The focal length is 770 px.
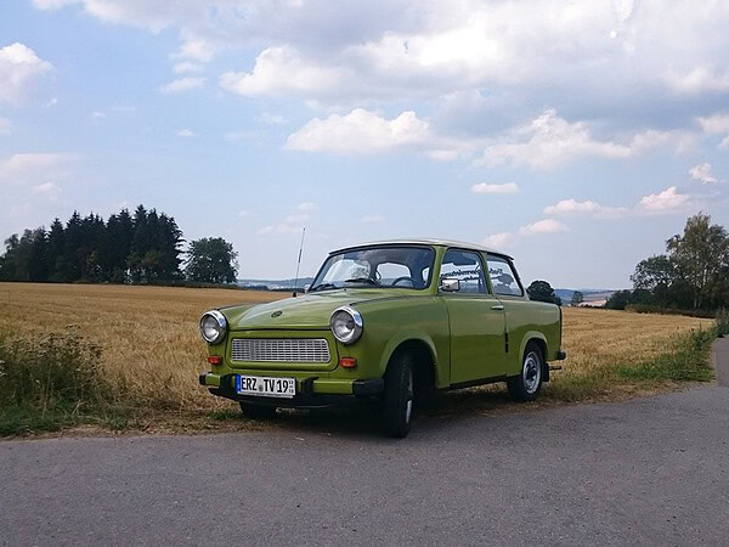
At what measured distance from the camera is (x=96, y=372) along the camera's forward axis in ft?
24.0

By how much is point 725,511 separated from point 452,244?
12.8 ft

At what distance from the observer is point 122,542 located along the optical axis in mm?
3614

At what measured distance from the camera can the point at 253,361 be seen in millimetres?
6390

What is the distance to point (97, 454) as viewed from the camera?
534 cm

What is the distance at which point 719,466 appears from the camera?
558 centimetres

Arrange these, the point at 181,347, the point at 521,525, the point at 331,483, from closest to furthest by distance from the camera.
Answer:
1. the point at 521,525
2. the point at 331,483
3. the point at 181,347

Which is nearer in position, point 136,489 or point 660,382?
point 136,489

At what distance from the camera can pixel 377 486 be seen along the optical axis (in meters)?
4.70

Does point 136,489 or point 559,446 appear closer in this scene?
point 136,489

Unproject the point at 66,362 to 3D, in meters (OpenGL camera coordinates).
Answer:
(-2.80, -0.84, -7.27)

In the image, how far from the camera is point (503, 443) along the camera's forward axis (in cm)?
621

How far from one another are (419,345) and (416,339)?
127mm

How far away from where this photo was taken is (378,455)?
5597 mm

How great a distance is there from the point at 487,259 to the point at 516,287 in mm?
764

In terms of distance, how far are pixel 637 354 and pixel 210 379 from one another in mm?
11487

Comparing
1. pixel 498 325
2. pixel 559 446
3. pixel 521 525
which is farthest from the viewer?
pixel 498 325

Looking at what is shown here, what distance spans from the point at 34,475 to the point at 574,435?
14.0ft

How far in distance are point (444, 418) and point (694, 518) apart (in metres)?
3.34

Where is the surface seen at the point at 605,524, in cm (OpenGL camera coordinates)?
(130, -135, -411)

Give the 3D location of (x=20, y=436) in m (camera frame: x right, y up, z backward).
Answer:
(-2.59, -1.23, -5.84)

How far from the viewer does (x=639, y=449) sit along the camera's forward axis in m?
6.12
